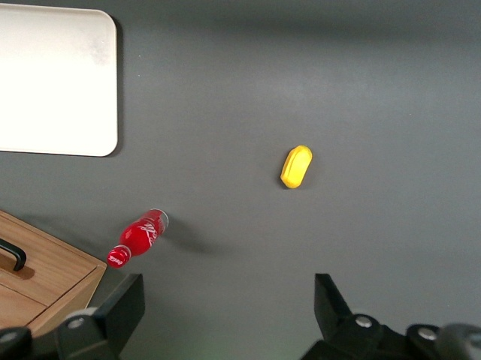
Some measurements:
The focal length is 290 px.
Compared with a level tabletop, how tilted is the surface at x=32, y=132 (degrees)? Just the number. 0
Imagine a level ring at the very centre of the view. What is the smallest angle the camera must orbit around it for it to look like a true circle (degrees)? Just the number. 9
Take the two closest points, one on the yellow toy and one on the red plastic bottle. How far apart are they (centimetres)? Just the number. 23.7
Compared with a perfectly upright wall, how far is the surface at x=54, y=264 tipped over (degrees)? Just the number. 7
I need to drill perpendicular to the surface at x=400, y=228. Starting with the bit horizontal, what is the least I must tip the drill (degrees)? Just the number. 90
